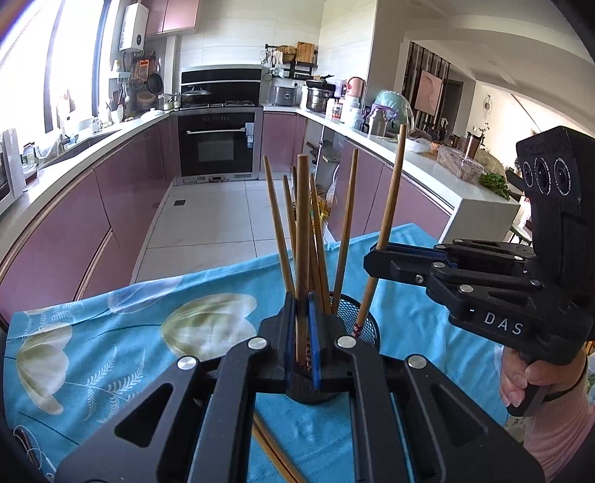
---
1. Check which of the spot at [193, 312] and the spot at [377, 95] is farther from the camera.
the spot at [377, 95]
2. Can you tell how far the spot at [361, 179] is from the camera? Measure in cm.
110.3 centimetres
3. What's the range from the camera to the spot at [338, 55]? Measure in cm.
162.4 centimetres
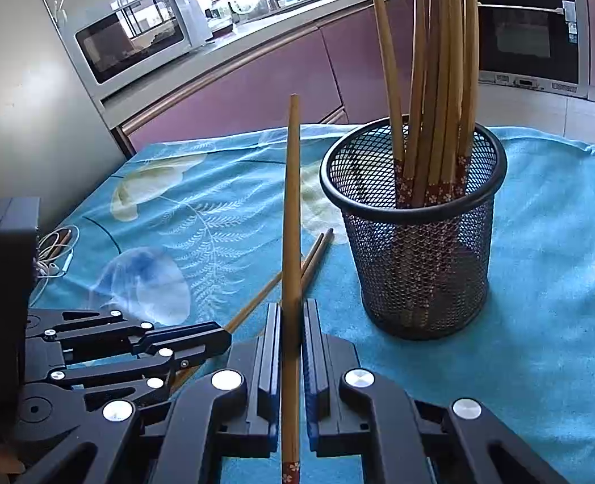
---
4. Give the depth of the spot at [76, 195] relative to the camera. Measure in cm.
53.3 centimetres
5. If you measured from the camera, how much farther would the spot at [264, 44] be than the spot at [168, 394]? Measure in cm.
72.0 centimetres
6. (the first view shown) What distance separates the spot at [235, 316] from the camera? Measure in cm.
27.9 centimetres
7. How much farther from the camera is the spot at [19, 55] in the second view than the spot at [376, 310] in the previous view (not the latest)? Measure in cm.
7.1 centimetres
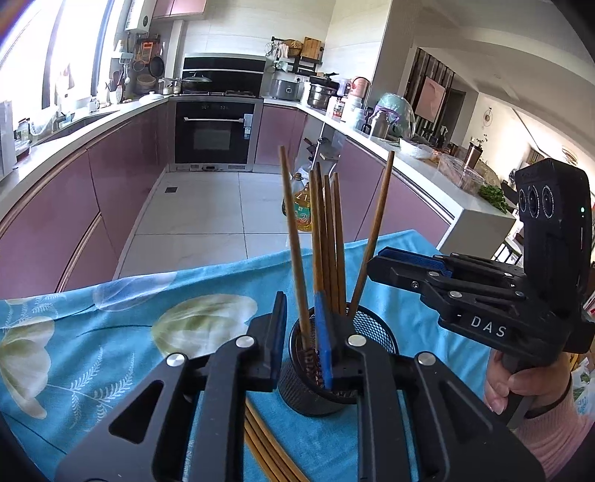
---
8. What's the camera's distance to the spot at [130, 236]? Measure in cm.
118.9 centimetres
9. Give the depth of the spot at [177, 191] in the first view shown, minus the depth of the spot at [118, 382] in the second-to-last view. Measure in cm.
187.0 centimetres
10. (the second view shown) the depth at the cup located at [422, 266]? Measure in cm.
14.8 centimetres
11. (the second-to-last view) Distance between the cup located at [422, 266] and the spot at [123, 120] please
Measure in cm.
73.0 centimetres
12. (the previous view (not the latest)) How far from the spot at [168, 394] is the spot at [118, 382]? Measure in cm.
2.6 centimetres
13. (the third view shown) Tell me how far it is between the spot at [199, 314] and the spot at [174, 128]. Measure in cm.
219.9 centimetres
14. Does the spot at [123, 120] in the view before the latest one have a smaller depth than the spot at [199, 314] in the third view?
no
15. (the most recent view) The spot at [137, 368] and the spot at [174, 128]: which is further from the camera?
the spot at [174, 128]
